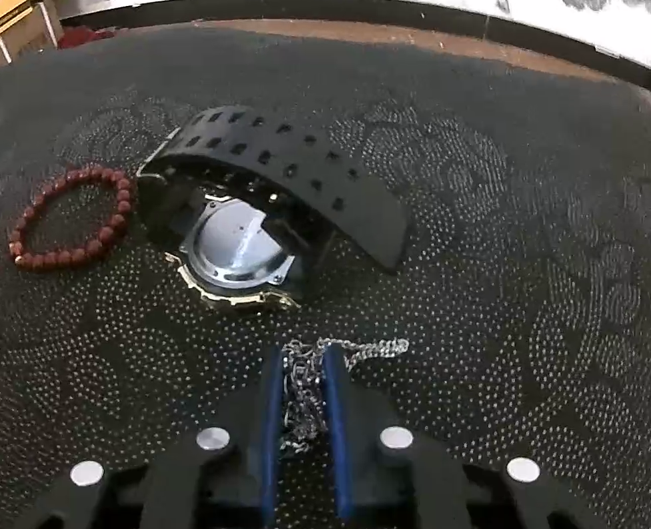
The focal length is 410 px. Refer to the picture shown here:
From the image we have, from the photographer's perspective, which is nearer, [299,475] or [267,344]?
[299,475]

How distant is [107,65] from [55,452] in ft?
0.88

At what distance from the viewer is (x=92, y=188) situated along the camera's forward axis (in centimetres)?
17.2

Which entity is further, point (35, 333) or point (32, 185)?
point (32, 185)

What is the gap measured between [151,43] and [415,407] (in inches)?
12.01

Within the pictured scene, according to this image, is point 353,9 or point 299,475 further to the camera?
point 353,9

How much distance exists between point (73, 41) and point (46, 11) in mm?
181

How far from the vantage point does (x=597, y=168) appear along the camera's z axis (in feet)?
0.61

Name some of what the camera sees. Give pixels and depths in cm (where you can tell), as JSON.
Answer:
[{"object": "watch", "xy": [236, 251], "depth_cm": 13.4}, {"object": "silver chain", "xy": [303, 391]}]

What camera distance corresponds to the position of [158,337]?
0.13 metres

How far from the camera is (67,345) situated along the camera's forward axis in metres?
0.13

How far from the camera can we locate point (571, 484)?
0.10 m

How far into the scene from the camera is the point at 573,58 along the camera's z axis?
1.16m

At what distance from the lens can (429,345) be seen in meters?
0.13

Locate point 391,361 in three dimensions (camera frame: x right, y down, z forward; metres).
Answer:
(0.021, 0.031, 0.128)

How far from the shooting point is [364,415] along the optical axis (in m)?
0.09

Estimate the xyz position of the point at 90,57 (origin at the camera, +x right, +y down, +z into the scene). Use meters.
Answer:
(-0.188, -0.168, 0.259)

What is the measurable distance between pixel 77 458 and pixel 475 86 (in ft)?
0.90
